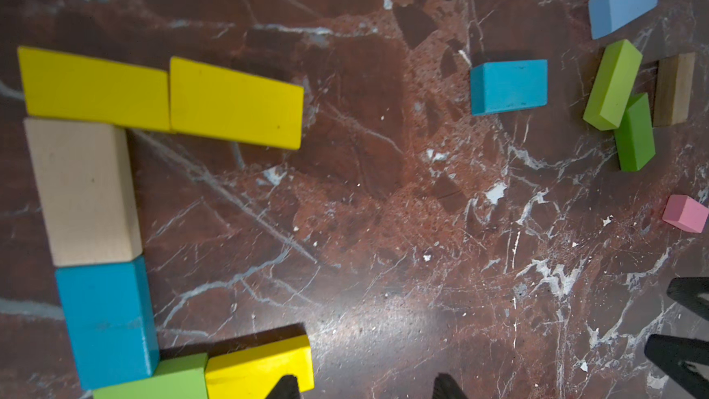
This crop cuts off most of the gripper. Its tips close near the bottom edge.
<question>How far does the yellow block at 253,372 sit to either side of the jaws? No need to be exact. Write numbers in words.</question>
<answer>Left by sixty-eight millimetres.</answer>
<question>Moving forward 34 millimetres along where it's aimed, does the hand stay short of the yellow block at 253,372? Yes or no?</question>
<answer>Yes.</answer>
